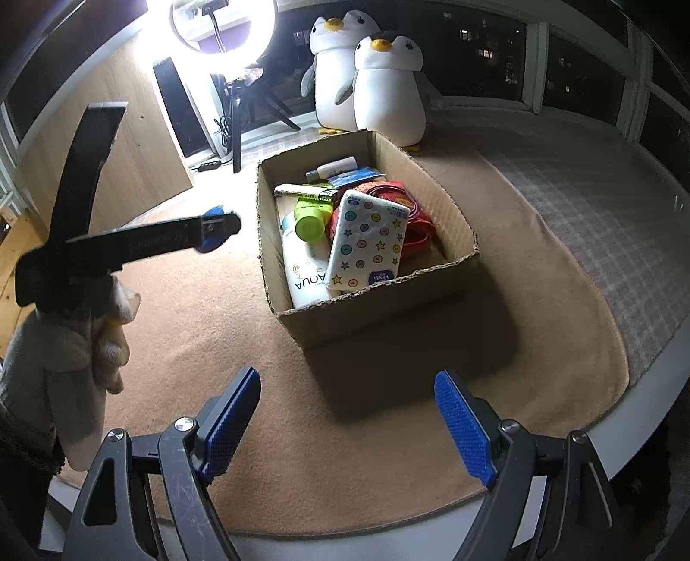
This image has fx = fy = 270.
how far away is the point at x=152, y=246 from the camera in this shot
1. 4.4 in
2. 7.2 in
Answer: 1
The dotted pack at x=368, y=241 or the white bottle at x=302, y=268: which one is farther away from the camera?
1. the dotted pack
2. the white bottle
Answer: 2
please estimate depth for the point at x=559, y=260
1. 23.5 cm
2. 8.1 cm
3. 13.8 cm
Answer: 1
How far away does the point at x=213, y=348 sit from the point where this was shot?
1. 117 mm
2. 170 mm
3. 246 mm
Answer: 3
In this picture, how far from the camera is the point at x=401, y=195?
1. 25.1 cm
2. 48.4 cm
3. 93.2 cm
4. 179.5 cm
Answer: 1
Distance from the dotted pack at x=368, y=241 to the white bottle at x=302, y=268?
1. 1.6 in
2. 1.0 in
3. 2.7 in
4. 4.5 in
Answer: 3
